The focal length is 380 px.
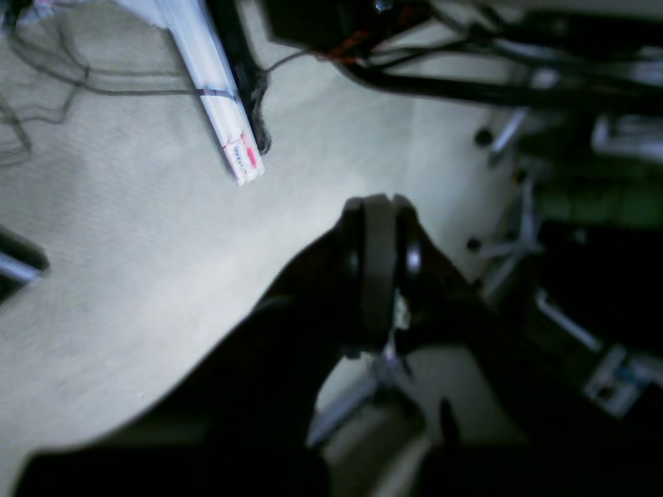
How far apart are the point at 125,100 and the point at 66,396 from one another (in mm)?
645

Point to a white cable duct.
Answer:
[220, 103]

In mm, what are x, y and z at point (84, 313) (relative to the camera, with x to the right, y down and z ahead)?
(-488, 131, 803)

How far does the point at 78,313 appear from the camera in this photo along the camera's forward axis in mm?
796

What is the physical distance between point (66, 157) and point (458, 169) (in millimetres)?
1076

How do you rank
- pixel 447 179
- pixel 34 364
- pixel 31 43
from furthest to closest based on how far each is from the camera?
1. pixel 447 179
2. pixel 34 364
3. pixel 31 43

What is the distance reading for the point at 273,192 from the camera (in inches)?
35.87

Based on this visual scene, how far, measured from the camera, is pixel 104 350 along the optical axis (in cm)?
86.6

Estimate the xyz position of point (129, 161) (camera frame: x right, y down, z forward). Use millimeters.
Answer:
(-358, -157, 716)

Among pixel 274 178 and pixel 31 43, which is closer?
pixel 31 43

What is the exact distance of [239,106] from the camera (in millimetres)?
733

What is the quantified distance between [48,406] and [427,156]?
1.134 meters

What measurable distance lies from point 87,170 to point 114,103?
0.125 meters

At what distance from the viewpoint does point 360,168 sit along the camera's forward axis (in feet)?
3.353

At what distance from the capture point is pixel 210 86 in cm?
69.2

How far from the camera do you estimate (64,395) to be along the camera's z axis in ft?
2.845

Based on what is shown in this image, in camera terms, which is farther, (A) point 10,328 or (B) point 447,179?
(B) point 447,179

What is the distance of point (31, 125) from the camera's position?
24.47 inches
